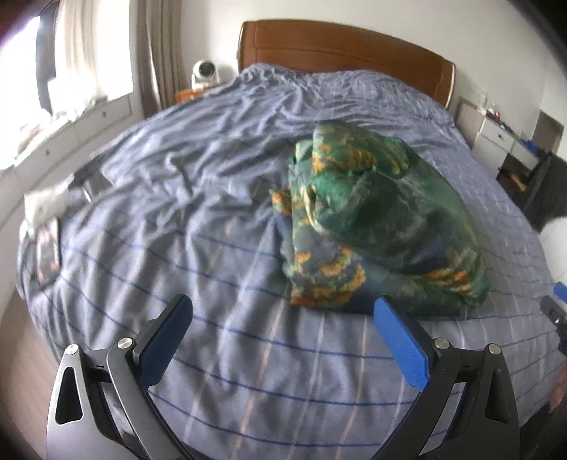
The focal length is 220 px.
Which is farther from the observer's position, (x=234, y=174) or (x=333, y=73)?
(x=333, y=73)

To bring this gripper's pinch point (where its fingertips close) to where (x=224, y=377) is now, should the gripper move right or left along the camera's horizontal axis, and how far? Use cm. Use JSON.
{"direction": "left", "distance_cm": 5.2}

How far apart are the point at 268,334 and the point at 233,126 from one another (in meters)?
0.566

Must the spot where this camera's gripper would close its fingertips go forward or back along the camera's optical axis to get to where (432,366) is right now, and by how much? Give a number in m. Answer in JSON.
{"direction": "back", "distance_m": 0.078}

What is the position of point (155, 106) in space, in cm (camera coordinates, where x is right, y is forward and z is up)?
(-120.5, 156.8, 121.7)

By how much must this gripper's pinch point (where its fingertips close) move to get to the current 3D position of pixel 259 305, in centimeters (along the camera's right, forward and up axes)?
(-2.4, 8.5, -3.9)

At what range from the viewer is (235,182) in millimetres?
359

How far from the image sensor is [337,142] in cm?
21.9

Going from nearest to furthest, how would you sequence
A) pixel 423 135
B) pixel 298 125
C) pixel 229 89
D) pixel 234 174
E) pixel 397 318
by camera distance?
pixel 397 318 → pixel 234 174 → pixel 298 125 → pixel 423 135 → pixel 229 89

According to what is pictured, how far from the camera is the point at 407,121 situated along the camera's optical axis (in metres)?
0.894

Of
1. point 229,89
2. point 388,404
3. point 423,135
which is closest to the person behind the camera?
point 388,404

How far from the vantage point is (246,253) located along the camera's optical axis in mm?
263

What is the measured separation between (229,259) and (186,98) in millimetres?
1864

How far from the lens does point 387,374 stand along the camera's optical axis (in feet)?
0.508

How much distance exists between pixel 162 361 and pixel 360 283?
176 mm

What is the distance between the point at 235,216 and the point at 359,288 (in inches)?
7.80

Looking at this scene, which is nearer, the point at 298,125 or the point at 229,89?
the point at 298,125

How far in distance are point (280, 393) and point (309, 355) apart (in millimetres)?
45

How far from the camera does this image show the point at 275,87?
106.9 centimetres

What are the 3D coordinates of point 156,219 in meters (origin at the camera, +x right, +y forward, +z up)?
(-0.190, 0.293, 0.022)

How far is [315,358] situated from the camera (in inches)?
6.91

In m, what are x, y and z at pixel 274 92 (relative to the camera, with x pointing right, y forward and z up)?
(-0.041, 0.956, 0.726)

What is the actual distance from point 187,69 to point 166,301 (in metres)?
2.481

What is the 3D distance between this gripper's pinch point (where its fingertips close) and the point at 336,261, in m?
0.091

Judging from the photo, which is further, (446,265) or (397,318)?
(446,265)

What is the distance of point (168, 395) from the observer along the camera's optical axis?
14.2 cm

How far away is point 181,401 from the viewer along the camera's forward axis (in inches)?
5.54
